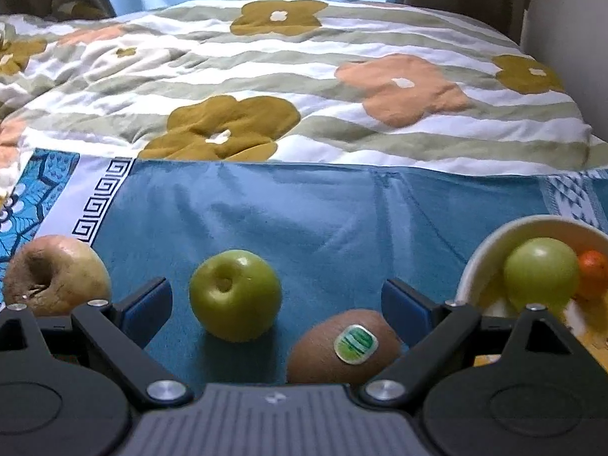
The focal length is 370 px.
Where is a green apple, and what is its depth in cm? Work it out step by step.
Location: (234, 289)
Edges: (210, 257), (261, 334)
Span in the image = sqrt((261 - 210)^2 + (334 - 257)^2) = 92 px
Real span ≈ 5.3 cm
Distance = focal length * real span / span in the image = 370 * 5.3 / 92 = 21.3 cm
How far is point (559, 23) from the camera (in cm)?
85.1
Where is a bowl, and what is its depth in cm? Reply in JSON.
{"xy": [481, 289], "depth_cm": 20.9}
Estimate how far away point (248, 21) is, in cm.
101.4
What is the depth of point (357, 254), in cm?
25.8
